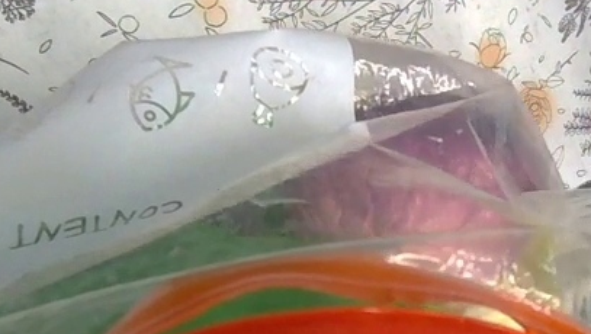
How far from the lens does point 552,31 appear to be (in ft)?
1.036

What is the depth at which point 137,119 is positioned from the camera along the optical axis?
0.530ft

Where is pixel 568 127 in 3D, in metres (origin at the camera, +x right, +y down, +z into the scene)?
(0.146, -0.022, 0.321)

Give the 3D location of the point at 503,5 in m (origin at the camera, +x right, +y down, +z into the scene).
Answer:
(0.102, -0.080, 0.305)

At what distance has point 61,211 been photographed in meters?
0.153

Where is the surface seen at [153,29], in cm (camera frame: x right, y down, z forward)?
(-5.2, -5.1, 25.4)

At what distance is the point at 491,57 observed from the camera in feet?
0.997

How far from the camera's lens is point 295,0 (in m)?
0.271

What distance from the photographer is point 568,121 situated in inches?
12.65

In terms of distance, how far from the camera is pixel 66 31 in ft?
0.803

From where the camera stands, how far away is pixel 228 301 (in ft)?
0.327

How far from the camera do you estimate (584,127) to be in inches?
12.79
